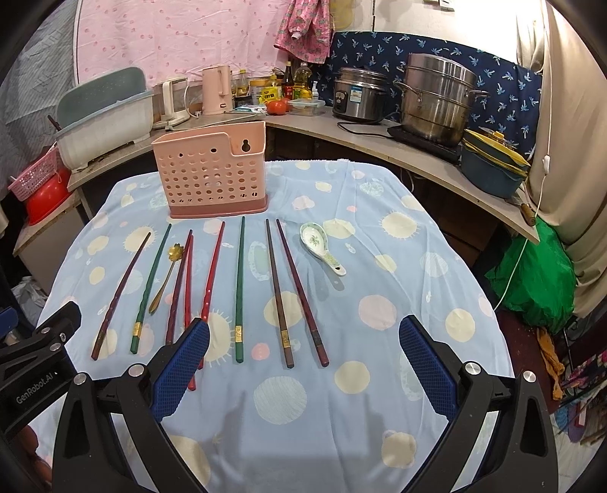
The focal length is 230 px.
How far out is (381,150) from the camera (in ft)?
2.09

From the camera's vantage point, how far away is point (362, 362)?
21.3 cm

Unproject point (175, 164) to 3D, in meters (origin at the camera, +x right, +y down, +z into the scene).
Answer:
(-0.208, -0.145, 0.317)

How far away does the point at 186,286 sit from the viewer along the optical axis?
27.2cm

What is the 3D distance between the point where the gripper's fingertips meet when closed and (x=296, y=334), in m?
0.12

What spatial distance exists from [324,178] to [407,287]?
0.31m

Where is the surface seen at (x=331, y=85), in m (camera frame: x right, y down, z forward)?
(0.166, -1.064, 1.191)

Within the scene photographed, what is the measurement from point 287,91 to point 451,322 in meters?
1.35

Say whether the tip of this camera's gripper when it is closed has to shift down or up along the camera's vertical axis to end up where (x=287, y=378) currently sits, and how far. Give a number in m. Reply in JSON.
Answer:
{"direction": "down", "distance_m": 0.080}

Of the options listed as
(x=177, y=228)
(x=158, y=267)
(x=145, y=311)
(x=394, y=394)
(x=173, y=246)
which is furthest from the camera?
(x=177, y=228)

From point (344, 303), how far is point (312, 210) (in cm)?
19.3

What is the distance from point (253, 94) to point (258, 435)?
4.408 feet

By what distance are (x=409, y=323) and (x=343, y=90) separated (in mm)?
1073

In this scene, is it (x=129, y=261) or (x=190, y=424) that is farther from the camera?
(x=129, y=261)

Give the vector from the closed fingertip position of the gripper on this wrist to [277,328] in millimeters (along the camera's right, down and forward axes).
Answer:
(-30, 42, 114)

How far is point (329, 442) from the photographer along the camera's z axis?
154mm

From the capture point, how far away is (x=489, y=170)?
477 millimetres

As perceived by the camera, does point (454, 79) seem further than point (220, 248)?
Yes

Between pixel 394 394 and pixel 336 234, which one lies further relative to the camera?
pixel 336 234

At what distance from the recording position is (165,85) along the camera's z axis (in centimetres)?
63.0

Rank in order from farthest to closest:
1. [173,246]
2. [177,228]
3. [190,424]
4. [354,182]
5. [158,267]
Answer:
[354,182] → [177,228] → [173,246] → [158,267] → [190,424]

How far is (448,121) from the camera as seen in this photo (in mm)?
597

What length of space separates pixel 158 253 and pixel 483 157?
784 millimetres

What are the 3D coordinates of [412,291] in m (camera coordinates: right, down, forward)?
(0.138, 0.046, 0.280)

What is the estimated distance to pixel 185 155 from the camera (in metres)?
0.31

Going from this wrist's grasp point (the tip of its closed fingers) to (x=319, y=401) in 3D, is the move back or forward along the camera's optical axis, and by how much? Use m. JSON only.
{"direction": "forward", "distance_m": 0.055}

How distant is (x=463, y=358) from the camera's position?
0.20 m
